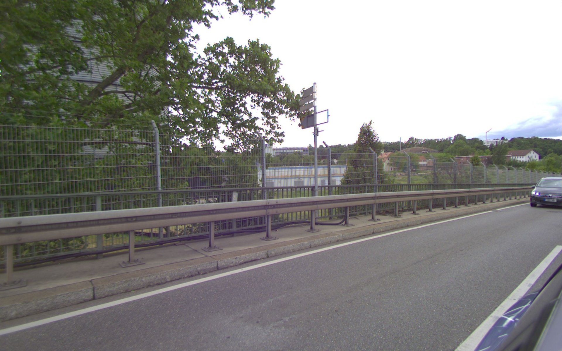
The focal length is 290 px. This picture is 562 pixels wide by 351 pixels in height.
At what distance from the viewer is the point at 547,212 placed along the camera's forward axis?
40.8ft

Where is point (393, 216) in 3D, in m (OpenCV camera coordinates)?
(3.66, 1.35, 9.19)

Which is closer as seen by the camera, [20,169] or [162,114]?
[20,169]

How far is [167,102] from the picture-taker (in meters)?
7.57

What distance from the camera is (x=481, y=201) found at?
52.1 ft

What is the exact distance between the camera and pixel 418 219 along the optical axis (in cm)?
898

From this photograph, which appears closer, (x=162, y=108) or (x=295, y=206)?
(x=295, y=206)

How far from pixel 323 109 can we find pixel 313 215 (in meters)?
2.70

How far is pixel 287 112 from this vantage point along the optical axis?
1061 centimetres

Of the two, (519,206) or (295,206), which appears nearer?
(295,206)

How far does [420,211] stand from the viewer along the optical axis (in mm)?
10554

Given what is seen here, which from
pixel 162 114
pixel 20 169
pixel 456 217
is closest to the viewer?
pixel 20 169

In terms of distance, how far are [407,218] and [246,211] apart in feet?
18.6

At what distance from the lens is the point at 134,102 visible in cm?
736

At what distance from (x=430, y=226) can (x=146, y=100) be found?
8.48 metres

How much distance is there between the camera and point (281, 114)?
1085cm

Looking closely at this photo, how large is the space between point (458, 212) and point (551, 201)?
26.8 feet

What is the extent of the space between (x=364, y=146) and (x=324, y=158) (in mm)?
6486

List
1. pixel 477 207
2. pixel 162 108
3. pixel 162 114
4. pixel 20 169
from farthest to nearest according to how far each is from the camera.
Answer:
pixel 477 207 > pixel 162 114 > pixel 162 108 > pixel 20 169

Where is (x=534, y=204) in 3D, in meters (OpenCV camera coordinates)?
(14.18, 1.72, 16.02)

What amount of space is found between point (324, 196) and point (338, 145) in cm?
264

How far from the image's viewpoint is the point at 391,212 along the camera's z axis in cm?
1025

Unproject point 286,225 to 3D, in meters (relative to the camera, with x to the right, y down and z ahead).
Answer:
(0.93, 5.33, 30.08)
